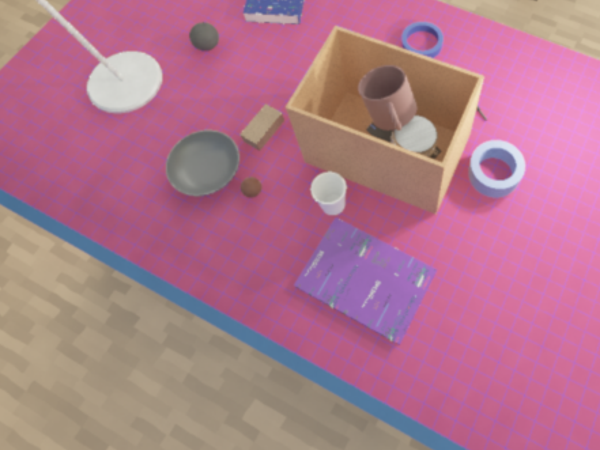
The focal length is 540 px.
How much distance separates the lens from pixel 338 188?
1086 mm

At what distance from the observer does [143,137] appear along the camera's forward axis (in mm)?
1241

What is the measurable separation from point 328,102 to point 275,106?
0.491 ft

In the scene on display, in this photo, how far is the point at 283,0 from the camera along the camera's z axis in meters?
1.28

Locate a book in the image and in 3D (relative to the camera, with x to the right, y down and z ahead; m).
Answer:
[366, 280], at (0.128, 0.104, 1.035)

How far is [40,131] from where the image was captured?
1289mm

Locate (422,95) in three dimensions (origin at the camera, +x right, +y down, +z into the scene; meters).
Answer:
(0.248, -0.263, 1.057)

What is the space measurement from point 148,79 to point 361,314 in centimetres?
72.2

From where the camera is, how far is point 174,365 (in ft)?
6.46

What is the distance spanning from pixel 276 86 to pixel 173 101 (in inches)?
9.24

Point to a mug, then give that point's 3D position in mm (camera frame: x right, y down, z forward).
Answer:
(389,106), at (153, -202, 898)

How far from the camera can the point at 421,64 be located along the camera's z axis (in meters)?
0.96

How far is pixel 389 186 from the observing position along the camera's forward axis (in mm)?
1056

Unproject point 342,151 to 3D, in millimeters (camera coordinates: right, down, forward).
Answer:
(80, -139, 1010)

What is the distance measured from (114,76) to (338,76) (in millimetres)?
530

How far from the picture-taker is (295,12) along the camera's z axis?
1.26m
